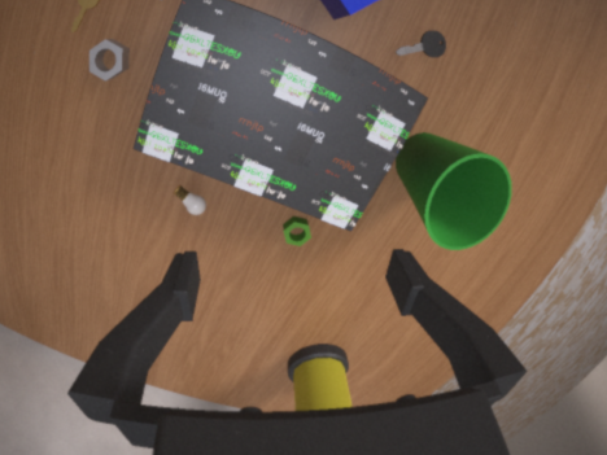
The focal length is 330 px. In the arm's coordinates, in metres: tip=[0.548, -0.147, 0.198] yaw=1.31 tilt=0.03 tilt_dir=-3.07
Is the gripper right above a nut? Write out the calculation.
Nut: at (300, 236)
Spot straight below the gripper: (282, 168)
Offset right in the picture ≈ 0.025 m
Offset up in the picture ≈ -0.102 m
Picture right, in the arm's axes = (cos(yaw), sin(yaw)) = (cos(1.31), sin(1.31)) = (0.258, 0.966)
Picture up, in the arm's axes = (-sin(yaw), cos(yaw)) = (-0.966, 0.258)
Move = offset right × picture right + offset up × picture up = 0.025 × (0.258, 0.966) + (-0.102) × (-0.966, 0.258) = (0.105, -0.002) m
New position = tip + move = (0.548, -0.147) + (0.105, -0.002) = (0.653, -0.149) m
Distance to move = √(0.105² + (-0.002)²) = 0.105 m
Lined up (within 0.02 m)? 0.105 ≥ 0.02, so no
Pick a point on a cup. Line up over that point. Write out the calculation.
Cup: at (459, 193)
Spot straight below the gripper: (282, 168)
Offset right in the picture ≈ 0.171 m
Offset up in the picture ≈ -0.033 m
Picture right, in the arm's axes = (cos(yaw), sin(yaw)) = (cos(1.31), sin(1.31)) = (0.258, 0.966)
Picture up, in the arm's axes = (-sin(yaw), cos(yaw)) = (-0.966, 0.258)
Move = offset right × picture right + offset up × picture up = 0.171 × (0.258, 0.966) + (-0.033) × (-0.966, 0.258) = (0.076, 0.157) m
New position = tip + move = (0.548, -0.147) + (0.076, 0.157) = (0.624, 0.010) m
Distance to move = √(0.076² + 0.157²) = 0.174 m
Lined up to begin with (within 0.02 m)? 0.174 ≥ 0.02, so no
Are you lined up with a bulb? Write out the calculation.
Bulb: at (191, 200)
Spot straight below the gripper: (282, 168)
Offset right in the picture ≈ -0.080 m
Offset up in the picture ≈ -0.056 m
Picture right, in the arm's axes = (cos(yaw), sin(yaw)) = (cos(1.31), sin(1.31)) = (0.258, 0.966)
Picture up, in the arm's axes = (-sin(yaw), cos(yaw)) = (-0.966, 0.258)
Move = offset right × picture right + offset up × picture up = -0.080 × (0.258, 0.966) + (-0.056) × (-0.966, 0.258) = (0.033, -0.092) m
New position = tip + move = (0.548, -0.147) + (0.033, -0.092) = (0.581, -0.239) m
Distance to move = √(0.033² + (-0.092)²) = 0.098 m
Lined up (within 0.02 m)? 0.098 ≥ 0.02, so no
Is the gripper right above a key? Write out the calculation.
Key: at (427, 44)
Spot straight below the gripper: (282, 168)
Offset right in the picture ≈ 0.134 m
Offset up in the picture ≈ 0.097 m
Picture right, in the arm's axes = (cos(yaw), sin(yaw)) = (cos(1.31), sin(1.31)) = (0.258, 0.966)
Picture up, in the arm's axes = (-sin(yaw), cos(yaw)) = (-0.966, 0.258)
Move = offset right × picture right + offset up × picture up = 0.134 × (0.258, 0.966) + 0.097 × (-0.966, 0.258) = (-0.059, 0.154) m
New position = tip + move = (0.548, -0.147) + (-0.059, 0.154) = (0.489, 0.007) m
Distance to move = √((-0.059)² + 0.154²) = 0.165 m
Lined up (within 0.02 m)? 0.165 ≥ 0.02, so no
